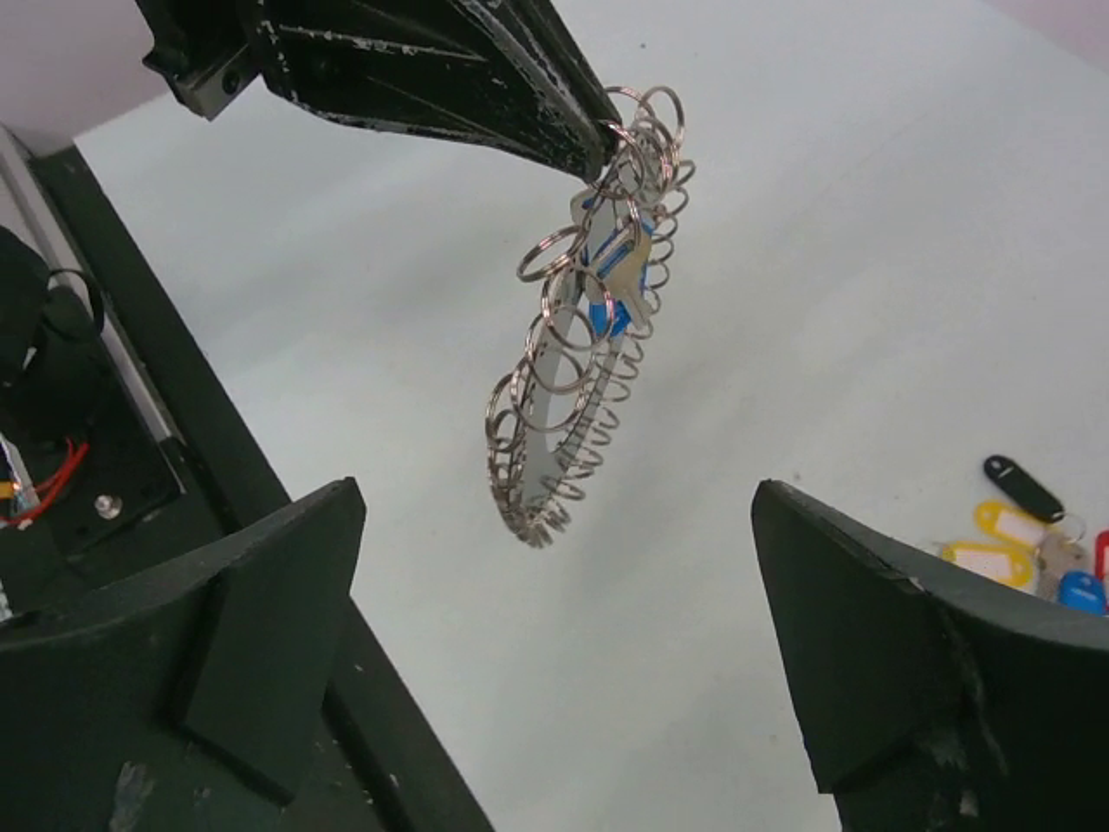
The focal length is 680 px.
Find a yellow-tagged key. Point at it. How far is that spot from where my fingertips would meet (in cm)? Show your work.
Where the fingertips would meet: at (556, 497), depth ~ 14.9 cm
Yellow-tagged key: at (1007, 564), depth ~ 37.0 cm
Ahead = object depth - fingertip depth = 37.0 - 14.9 = 22.1 cm
Right of the fingertips ~ 24.7 cm
Down from the fingertips ~ 6.2 cm
Straight-line distance = sqrt(ahead**2 + right**2 + down**2) = sqrt(22.1**2 + 24.7**2 + 6.2**2) = 33.7 cm
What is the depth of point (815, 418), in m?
0.416
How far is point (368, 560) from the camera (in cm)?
39.0
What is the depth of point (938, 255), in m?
0.466
